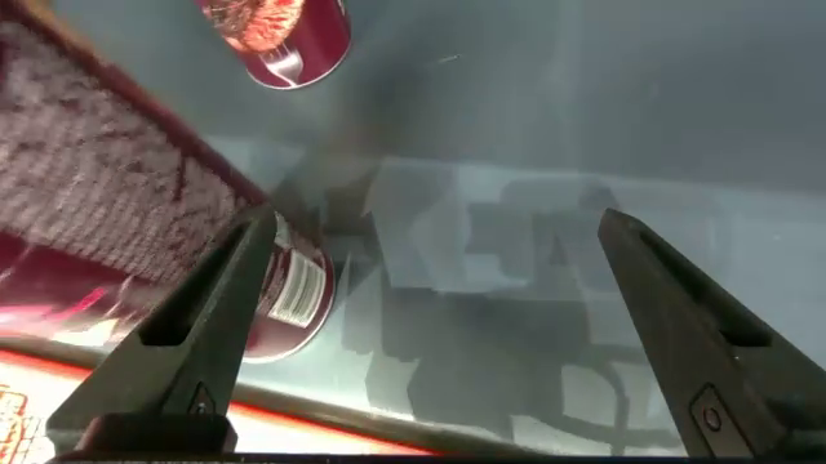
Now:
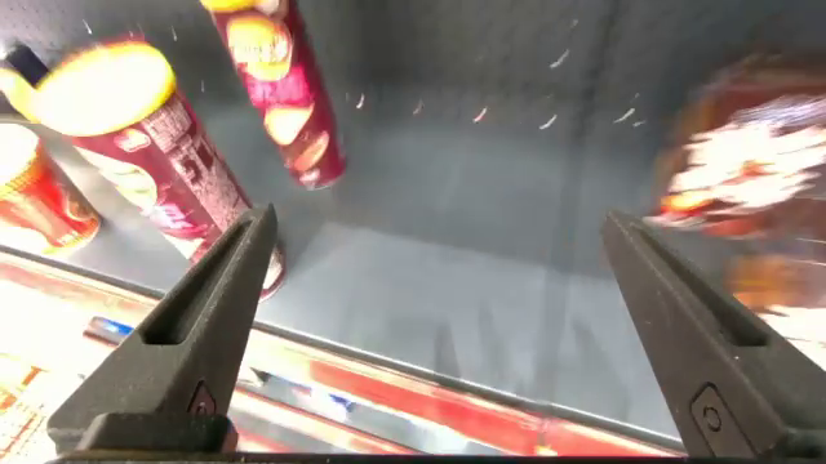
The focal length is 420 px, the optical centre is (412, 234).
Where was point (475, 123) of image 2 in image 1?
out of view
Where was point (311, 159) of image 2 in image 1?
[277, 21]
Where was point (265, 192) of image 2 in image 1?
[205, 107]
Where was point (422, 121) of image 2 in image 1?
out of view
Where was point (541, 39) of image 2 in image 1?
out of view
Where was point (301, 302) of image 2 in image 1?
[326, 331]
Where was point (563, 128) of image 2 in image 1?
out of view
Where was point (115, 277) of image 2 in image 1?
out of view
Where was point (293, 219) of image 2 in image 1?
[270, 154]
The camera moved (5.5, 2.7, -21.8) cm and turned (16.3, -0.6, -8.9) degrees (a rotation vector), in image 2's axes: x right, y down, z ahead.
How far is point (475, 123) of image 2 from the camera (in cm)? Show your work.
Match in image 1: out of view, so can't triangulate
Estimated depth ≈ 49.0 cm
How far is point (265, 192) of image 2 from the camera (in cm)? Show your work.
Match in image 1: (205, 107)
Lens distortion: small
With the camera's turn undone = (205, 107) rotated by (-16.3, 0.6, 8.9) degrees = (233, 202)
Disparity in x = 233 − 265 = -32 px
Pixels from centre = 233 − 412 = -179 px
Depth = (focal length × move right − pixels from centre × move ahead) / disparity = (420 × 5.5 − (-179) × (-21.8)) / (-32) = (2310 − 3902.2) / (-32) = -1592.2 / (-32) = 49.8 cm
